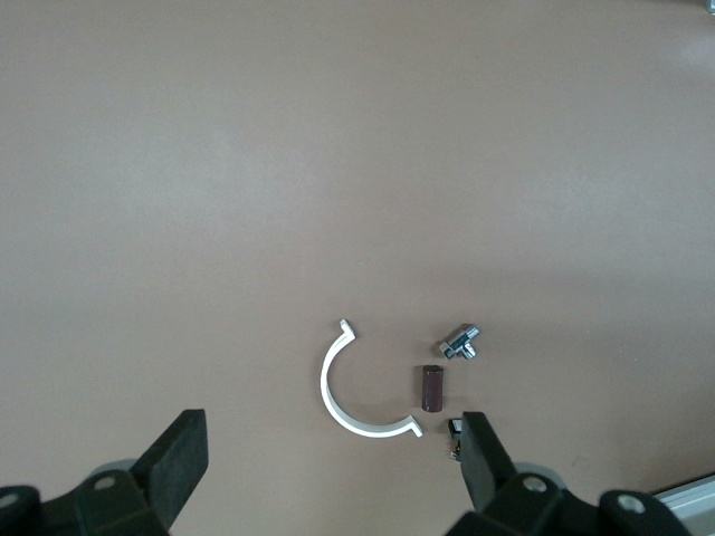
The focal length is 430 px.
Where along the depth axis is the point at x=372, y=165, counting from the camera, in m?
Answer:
~0.595 meters.
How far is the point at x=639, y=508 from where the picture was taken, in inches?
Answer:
~3.7 inches.
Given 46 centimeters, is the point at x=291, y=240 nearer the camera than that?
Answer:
No.
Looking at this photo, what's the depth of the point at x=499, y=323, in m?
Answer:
~0.622 meters.
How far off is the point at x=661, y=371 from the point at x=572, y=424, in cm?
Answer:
~15.3 centimeters.
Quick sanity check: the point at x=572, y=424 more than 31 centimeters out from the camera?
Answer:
Yes.
